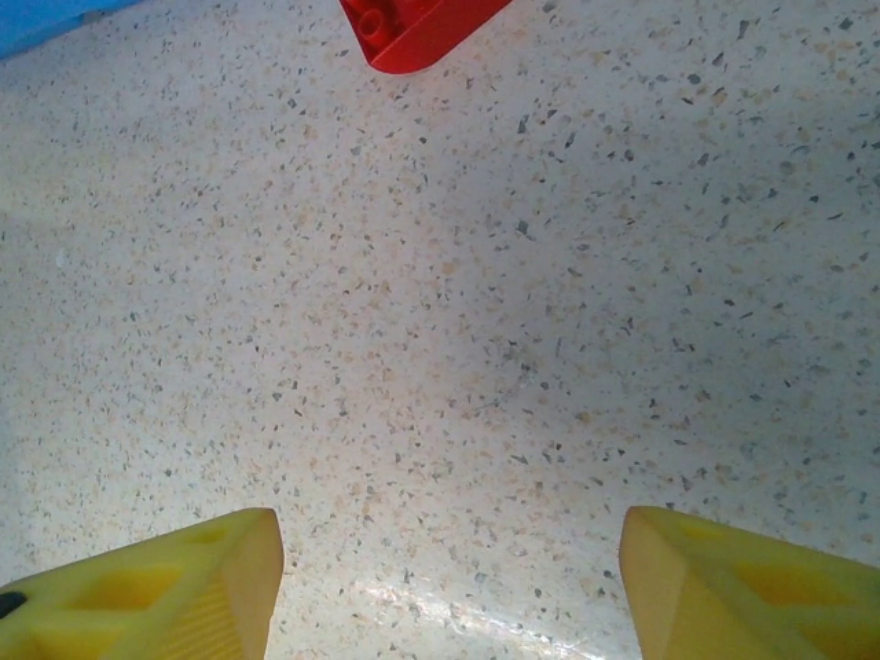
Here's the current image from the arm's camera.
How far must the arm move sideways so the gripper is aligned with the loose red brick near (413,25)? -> Should be 1.1 centimeters to the left.
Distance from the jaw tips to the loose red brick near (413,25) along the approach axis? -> Around 11.8 centimeters to go.
